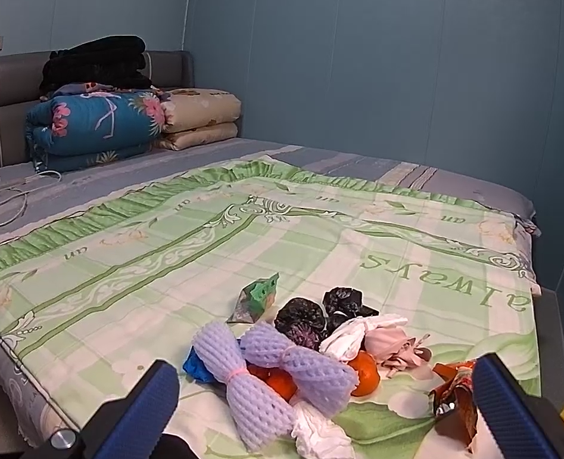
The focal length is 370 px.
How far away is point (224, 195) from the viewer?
1081mm

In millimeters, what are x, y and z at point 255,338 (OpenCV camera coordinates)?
(-28, 109, 356)

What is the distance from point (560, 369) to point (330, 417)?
3.933 ft

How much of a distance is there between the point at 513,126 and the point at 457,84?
1.129 ft

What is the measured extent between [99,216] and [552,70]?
1933 millimetres

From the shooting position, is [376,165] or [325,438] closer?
[325,438]

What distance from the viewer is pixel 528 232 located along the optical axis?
987 millimetres

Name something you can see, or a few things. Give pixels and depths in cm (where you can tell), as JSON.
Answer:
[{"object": "green wrapper", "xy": [254, 300], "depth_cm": 48.6}, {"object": "green floral bedspread", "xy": [218, 259], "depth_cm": 71.2}, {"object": "white cable", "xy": [3, 205]}]

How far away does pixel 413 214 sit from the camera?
95.5cm

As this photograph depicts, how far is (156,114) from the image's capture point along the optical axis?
5.539 feet

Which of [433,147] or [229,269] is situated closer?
[229,269]

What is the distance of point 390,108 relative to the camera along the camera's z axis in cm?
180.7

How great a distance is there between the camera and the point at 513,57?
1.36 metres

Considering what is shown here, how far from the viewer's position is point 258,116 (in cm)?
229.3

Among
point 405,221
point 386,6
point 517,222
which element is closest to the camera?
point 405,221

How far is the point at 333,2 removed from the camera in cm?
180.6

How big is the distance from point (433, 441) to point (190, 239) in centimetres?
63.5

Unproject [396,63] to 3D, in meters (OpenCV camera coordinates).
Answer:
(0.576, -0.883, 1.717)
